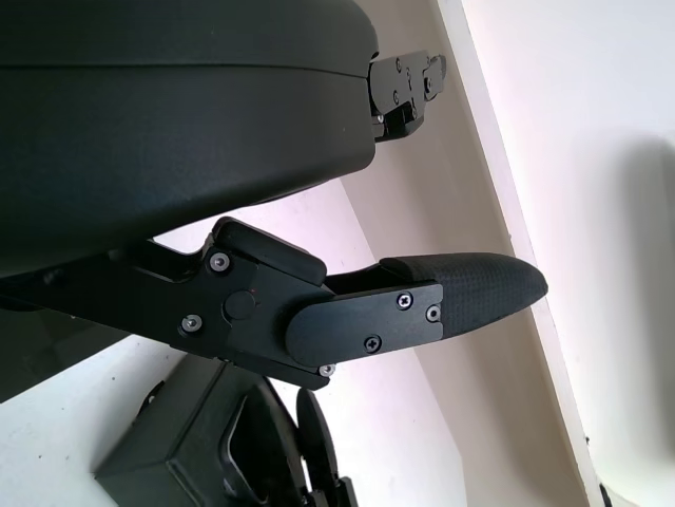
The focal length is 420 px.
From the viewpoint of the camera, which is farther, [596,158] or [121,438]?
[596,158]

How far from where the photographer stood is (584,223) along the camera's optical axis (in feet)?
1.684

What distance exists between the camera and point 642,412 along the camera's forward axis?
60.2 centimetres

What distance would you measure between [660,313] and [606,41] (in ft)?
1.150

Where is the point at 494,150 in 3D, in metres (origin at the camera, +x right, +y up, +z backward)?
(0.175, 0.110, -0.457)

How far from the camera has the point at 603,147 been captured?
1.566ft

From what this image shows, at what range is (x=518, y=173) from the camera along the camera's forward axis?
0.505 m

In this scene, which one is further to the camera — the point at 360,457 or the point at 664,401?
the point at 664,401

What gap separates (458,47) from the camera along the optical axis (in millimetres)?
429

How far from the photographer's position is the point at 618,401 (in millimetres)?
602

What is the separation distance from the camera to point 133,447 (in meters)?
0.167

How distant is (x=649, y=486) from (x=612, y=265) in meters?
0.398

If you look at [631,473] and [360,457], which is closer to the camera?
[360,457]

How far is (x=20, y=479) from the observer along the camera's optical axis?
139 mm

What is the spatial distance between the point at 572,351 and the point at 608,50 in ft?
1.272

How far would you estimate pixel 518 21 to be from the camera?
0.446 m

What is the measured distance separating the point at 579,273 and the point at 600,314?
7.1 cm

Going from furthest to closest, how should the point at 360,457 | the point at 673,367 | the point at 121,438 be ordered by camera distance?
the point at 673,367 > the point at 360,457 > the point at 121,438

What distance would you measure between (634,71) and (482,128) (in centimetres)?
17.4

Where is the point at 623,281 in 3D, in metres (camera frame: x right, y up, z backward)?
(0.373, -0.041, -0.533)

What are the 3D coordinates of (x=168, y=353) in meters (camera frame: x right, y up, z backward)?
(-0.091, -0.056, -0.222)

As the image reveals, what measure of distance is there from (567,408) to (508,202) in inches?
11.92

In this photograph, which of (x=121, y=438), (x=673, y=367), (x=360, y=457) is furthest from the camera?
(x=673, y=367)
